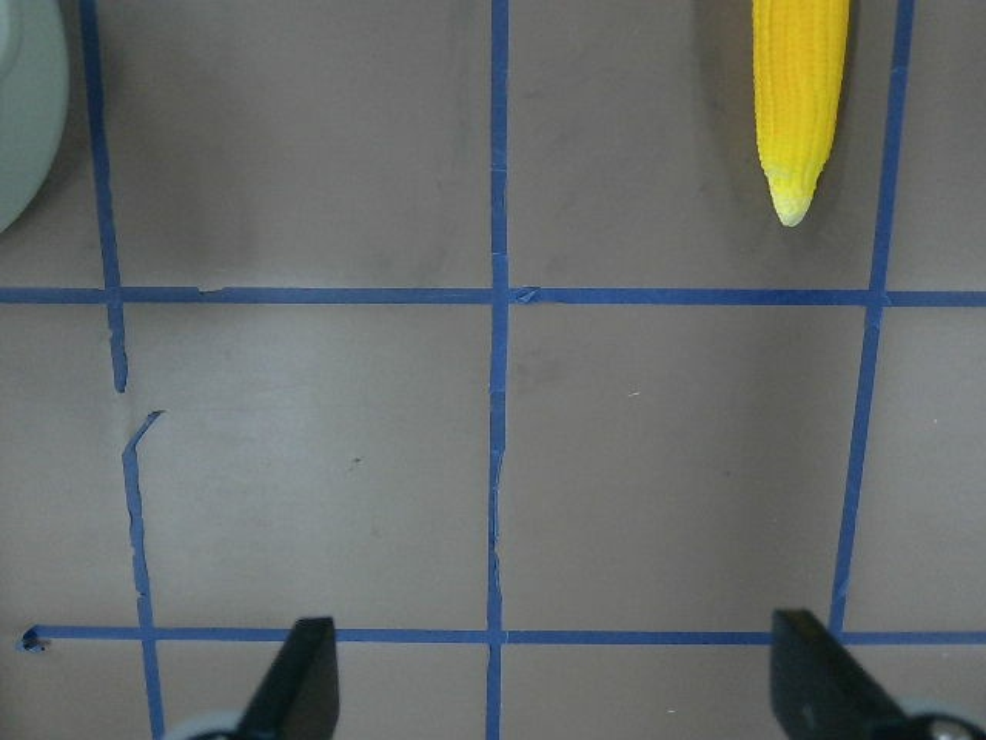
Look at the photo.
Euclidean distance to the corn at (798, 34) from fingertips (centimeters): 35.4
